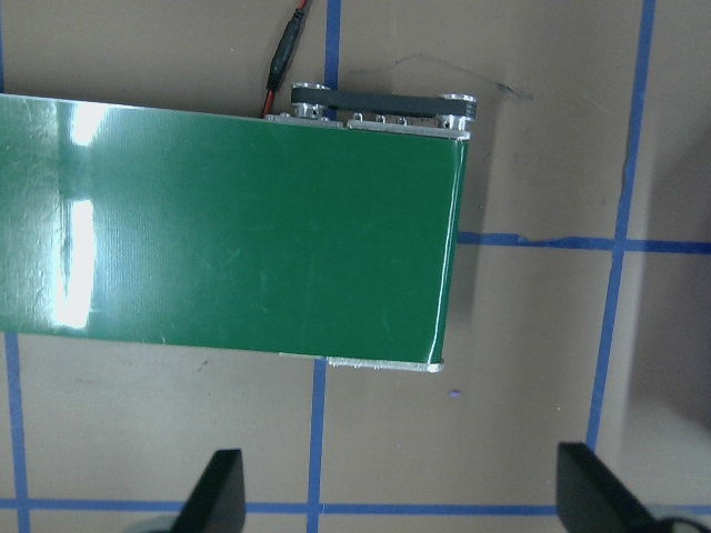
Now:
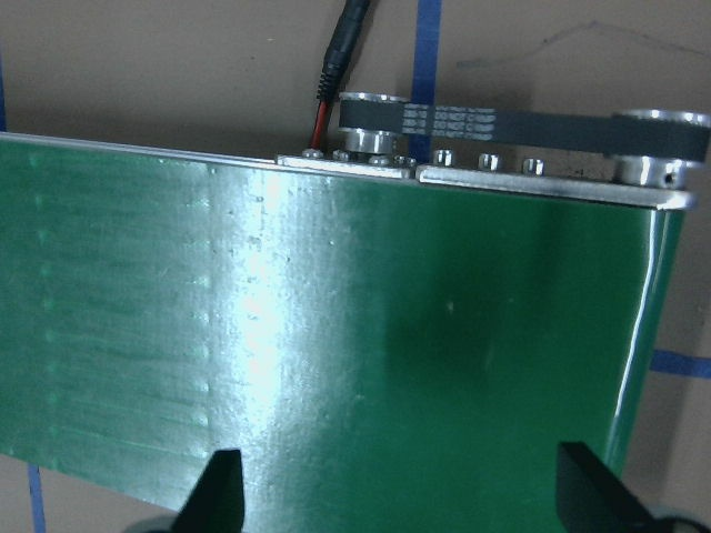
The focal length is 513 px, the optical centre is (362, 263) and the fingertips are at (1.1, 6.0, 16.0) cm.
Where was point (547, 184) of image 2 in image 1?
[410, 128]
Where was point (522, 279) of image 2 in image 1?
[399, 175]
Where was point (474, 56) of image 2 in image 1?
[359, 68]
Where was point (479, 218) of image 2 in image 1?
[378, 145]
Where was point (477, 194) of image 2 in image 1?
[377, 133]
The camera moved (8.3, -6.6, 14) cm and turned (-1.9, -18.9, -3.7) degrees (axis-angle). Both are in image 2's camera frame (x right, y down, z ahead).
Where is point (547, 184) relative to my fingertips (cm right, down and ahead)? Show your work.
Match in image 1: (410, 128)
Lens distortion: small
Corrected for the turn = (410, 128) rotated by (1.9, 18.9, 3.7) degrees = (605, 105)
Parallax in y = 105 - 184 = -79 px
Pixels from centre = 105 - 263 = -158 px
Depth = (focal length * move down - pixels from centre * move ahead) / parallax = (513 * (-6.6) - (-158) * 14) / (-79) = (-3385.8 - (-2212)) / (-79) = -1173.8 / (-79) = 14.9 cm
Right of the camera = (x - centre x) * depth / focal length = (547 - 362) * 14.9 / 513 = 5.4 cm
Down from the camera = (y - centre y) * depth / focal length = (184 - 263) * 14.9 / 513 = -2.3 cm
Offset = (right, down, depth) - fingertips = (5.4, -2.3, 14.9) - (1.1, 6.0, 16.0) = (4.3, -8.3, -1.1) cm
Between the fingers? no
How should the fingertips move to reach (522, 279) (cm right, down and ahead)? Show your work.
Match in image 1: (399, 175)
Lens distortion: small
Corrected for the turn = (399, 175) rotated by (1.9, 18.9, 3.7) degrees = (588, 158)
Parallax in y = 158 - 279 = -121 px
Pixels from centre = 158 - 263 = -105 px
Depth = (focal length * move down - pixels from centre * move ahead) / parallax = (513 * (-6.6) - (-105) * 14) / (-121) = (-3385.8 - (-1470)) / (-121) = -1915.8 / (-121) = 15.8 cm
Right of the camera = (x - centre x) * depth / focal length = (522 - 362) * 15.8 / 513 = 4.9 cm
Down from the camera = (y - centre y) * depth / focal length = (279 - 263) * 15.8 / 513 = 0.5 cm
Offset = (right, down, depth) - fingertips = (4.9, 0.5, 15.8) - (1.1, 6.0, 16.0) = (3.8, -5.5, -0.2) cm
Between the fingers? no
